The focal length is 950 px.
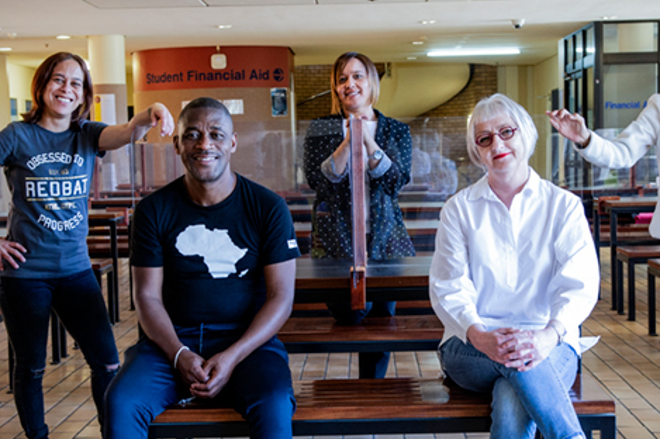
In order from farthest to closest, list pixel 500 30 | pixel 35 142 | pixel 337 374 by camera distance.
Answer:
1. pixel 500 30
2. pixel 337 374
3. pixel 35 142

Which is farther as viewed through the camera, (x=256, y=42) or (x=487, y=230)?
(x=256, y=42)

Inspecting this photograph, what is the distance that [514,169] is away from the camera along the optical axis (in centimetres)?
274

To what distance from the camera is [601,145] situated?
11.0ft

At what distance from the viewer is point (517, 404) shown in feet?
8.33

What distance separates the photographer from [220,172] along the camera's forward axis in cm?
284

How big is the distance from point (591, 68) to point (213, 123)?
1267 centimetres

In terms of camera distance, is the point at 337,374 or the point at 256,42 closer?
the point at 337,374

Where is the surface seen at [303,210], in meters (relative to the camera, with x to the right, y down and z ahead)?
(-0.14, -0.05, 4.88)

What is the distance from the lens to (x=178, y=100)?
17438 mm

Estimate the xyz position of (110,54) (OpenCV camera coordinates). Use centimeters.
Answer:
(-338, -254, 1486)

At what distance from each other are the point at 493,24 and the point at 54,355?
1036 centimetres

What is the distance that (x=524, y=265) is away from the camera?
272cm

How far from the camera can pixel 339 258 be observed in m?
3.75

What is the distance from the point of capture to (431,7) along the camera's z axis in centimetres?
1271

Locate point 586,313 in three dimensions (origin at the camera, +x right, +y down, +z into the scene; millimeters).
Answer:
(721, 263, 2633)

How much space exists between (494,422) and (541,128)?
5.42 metres

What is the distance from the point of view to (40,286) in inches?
131

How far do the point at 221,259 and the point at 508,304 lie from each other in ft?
2.82

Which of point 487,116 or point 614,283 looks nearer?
point 487,116

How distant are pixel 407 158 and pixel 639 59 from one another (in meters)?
11.8

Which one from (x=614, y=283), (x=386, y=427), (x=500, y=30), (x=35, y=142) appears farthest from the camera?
(x=500, y=30)

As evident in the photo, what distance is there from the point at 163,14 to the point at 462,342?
10.8 m
